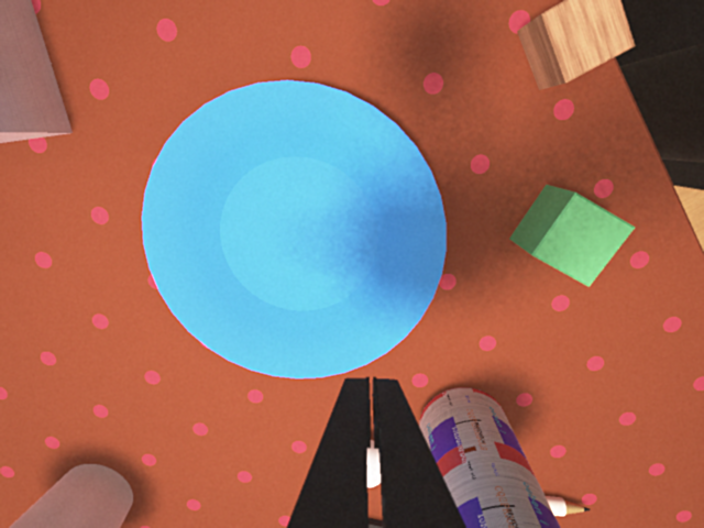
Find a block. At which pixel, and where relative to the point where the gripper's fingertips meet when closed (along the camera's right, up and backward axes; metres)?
(571, 233), offset (0.095, 0.053, -0.058)

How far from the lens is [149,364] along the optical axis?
0.840ft

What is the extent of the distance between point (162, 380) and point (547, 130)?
0.267 metres

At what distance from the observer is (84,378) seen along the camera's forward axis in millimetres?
261

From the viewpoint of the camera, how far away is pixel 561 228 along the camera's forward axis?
7.35 inches

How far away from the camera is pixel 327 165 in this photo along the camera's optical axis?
211mm

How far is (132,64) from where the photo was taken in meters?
0.204

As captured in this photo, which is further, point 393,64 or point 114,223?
point 114,223

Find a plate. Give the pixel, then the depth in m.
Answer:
(294,229), 0.222 m

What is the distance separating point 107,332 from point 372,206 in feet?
0.594

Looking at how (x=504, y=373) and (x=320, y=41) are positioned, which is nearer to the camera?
(x=320, y=41)

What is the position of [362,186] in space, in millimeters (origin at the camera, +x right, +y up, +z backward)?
(5, 41, -213)

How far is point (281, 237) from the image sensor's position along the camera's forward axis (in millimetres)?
223

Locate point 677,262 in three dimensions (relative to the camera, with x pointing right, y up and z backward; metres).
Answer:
(0.179, 0.001, -0.224)

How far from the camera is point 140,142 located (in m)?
0.215

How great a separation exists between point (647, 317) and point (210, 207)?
0.834 feet

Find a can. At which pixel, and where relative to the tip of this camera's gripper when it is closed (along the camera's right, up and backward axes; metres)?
(483, 462), offset (0.056, -0.055, -0.061)

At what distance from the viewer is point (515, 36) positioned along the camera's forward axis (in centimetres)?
19.4

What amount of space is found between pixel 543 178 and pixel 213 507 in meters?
0.306

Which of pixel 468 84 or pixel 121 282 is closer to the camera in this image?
pixel 468 84
